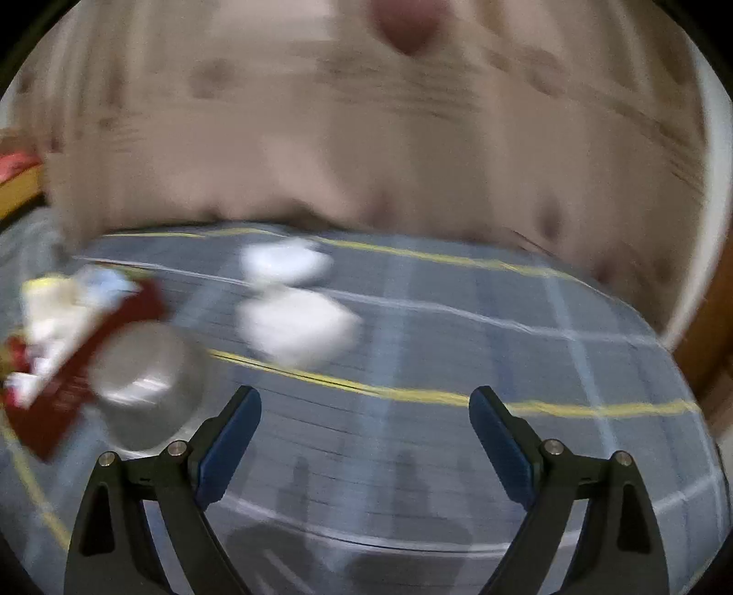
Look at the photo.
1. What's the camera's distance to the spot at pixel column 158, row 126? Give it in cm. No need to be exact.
Close to 30 cm.
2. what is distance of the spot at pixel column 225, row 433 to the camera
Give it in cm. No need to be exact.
7 cm from the camera.
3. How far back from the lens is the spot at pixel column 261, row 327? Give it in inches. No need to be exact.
Its depth is about 8 in.
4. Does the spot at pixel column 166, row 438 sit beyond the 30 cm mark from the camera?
Nope.
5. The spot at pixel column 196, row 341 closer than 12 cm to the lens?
Nope.
